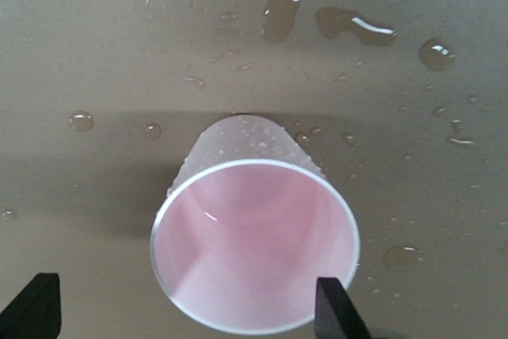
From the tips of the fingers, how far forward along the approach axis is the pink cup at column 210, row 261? 3.9 centimeters.
